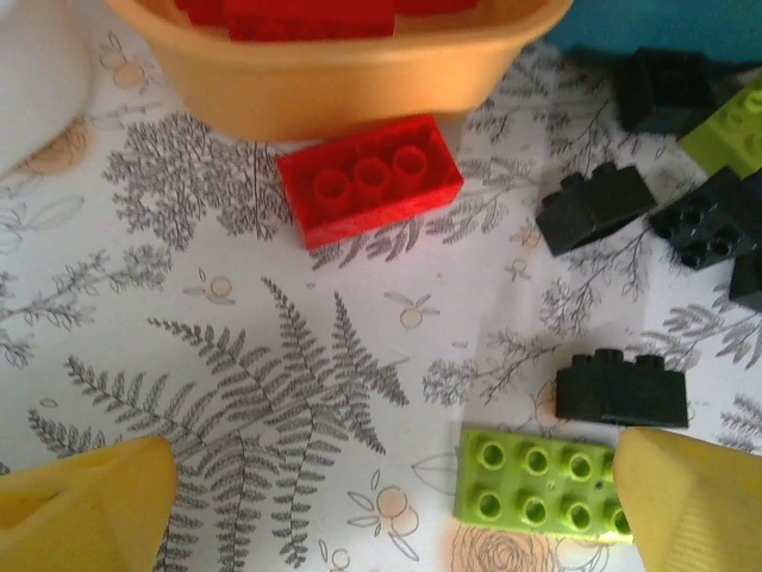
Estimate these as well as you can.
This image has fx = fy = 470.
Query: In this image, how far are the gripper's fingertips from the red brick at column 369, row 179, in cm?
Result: I estimate 11.1 centimeters.
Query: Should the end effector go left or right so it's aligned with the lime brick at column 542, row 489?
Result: Should be right.
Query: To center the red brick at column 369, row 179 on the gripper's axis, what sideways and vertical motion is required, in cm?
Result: Aligning the claw with the red brick at column 369, row 179 in the end effector's frame takes 0.8 centimeters left and 3.2 centimeters up.
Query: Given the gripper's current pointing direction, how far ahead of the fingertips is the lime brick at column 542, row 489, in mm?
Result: Looks like 44 millimeters.
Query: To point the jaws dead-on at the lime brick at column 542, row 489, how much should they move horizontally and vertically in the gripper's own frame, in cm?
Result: It's 5.3 centimeters right and 6.1 centimeters down in the gripper's frame.
